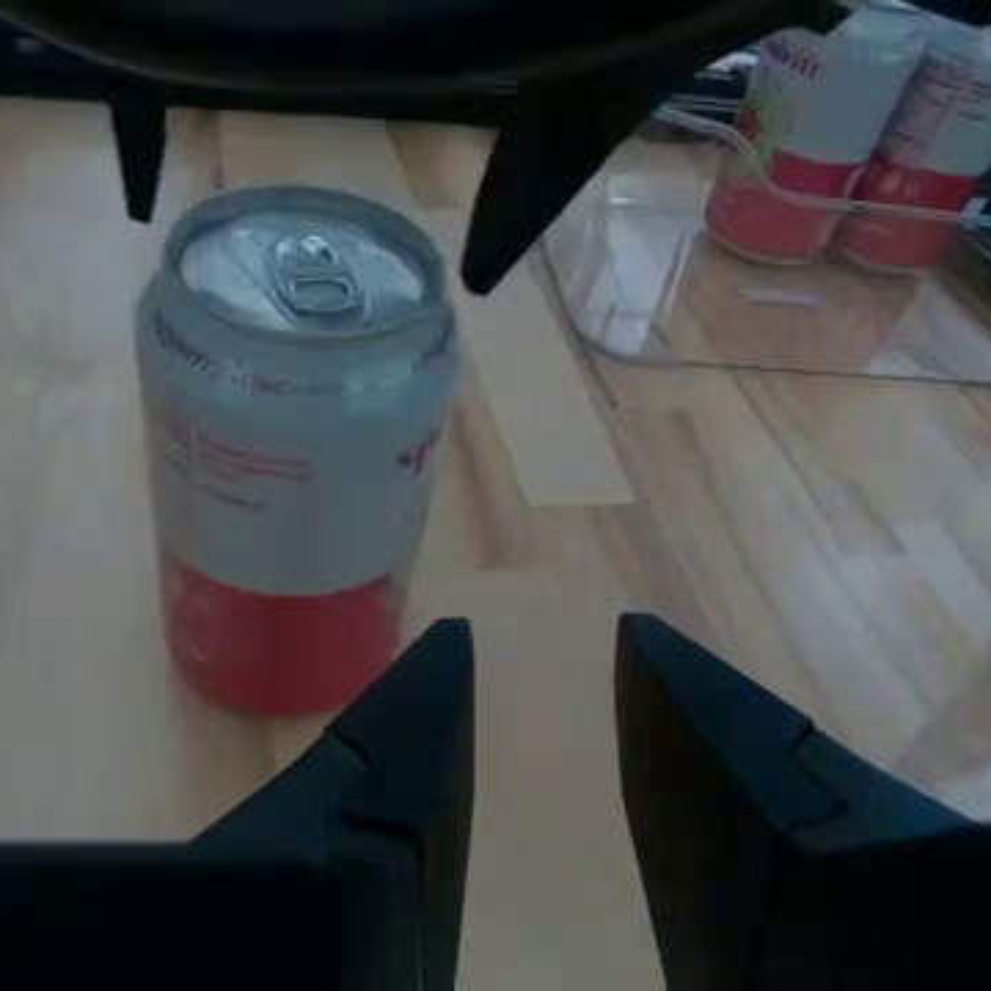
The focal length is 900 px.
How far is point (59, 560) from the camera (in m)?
0.27
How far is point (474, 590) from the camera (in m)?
0.28
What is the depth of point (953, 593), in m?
0.32
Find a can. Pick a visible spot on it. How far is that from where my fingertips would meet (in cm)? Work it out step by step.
Where the fingertips would meet: pixel (526, 654), depth ≈ 10.9 cm
Can: pixel (298, 359), depth ≈ 16.2 cm
Ahead = object depth - fingertip depth = 16.2 - 10.9 = 5.3 cm
Right of the fingertips ≈ -3.6 cm
Down from the fingertips ≈ -4.4 cm
Distance = sqrt(ahead^2 + right^2 + down^2) = sqrt(5.3^2 + (-3.6)^2 + (-4.4)^2) = 7.8 cm
